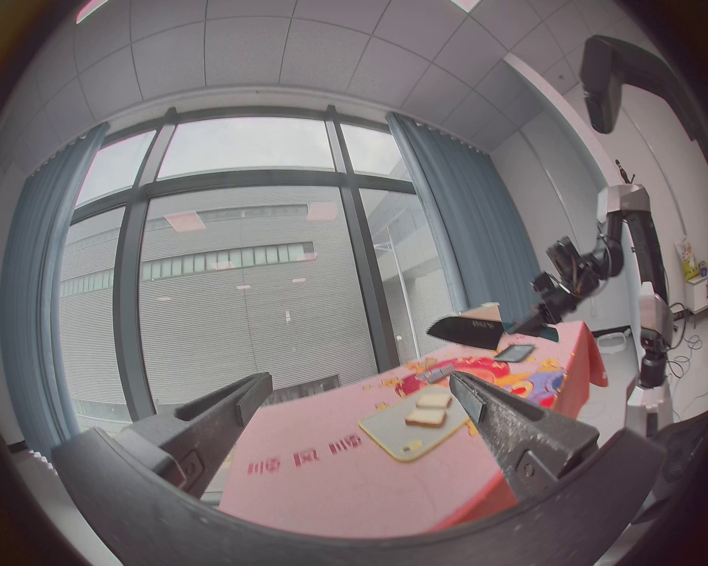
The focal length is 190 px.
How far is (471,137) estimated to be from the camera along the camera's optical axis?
187.0 cm

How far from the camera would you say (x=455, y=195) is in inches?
53.56

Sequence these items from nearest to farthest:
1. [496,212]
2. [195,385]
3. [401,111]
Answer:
[195,385] → [401,111] → [496,212]

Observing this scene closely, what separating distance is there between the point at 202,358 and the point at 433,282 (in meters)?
1.550

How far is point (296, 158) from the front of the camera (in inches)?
48.86

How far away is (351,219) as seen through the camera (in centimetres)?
122.6

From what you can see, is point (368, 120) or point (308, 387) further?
point (368, 120)

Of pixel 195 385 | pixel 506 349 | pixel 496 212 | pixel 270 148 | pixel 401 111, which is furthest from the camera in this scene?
pixel 496 212

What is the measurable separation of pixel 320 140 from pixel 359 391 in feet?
5.706

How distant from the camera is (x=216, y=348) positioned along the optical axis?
84.4 cm

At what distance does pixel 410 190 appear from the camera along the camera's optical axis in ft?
4.939

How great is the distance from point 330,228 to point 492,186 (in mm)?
2130

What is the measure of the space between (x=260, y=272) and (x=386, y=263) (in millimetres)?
790

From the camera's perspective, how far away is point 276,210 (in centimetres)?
111.0

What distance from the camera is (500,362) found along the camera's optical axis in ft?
1.654

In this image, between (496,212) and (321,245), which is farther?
(496,212)

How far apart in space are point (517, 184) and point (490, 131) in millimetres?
781

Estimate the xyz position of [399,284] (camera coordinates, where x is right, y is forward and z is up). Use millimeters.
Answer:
(303, 1285, -17)

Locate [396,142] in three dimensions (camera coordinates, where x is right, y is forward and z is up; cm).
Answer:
(38.4, 149.3, 126.2)

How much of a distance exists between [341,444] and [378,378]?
14.78 inches

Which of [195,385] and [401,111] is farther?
[401,111]

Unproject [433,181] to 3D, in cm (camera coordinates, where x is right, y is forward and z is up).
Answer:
(62.1, 135.3, 79.0)

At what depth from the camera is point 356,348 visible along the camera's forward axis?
1.118 meters
